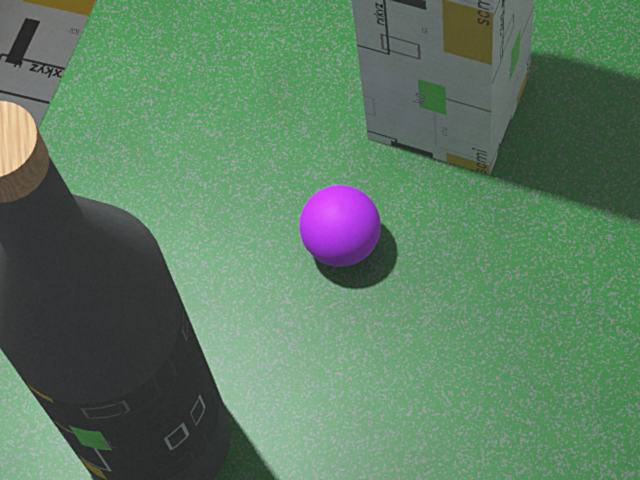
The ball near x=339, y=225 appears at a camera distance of 77.8 cm.
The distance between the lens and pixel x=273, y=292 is 80.9 cm.
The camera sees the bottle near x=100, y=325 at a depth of 58.5 cm.
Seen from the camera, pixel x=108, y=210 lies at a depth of 59.7 cm.
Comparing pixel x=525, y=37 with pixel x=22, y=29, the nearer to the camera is pixel x=525, y=37.
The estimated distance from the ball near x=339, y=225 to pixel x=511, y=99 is 12.3 cm.
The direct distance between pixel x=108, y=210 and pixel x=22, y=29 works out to 136.3 cm.
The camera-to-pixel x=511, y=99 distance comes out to 82.0 cm.
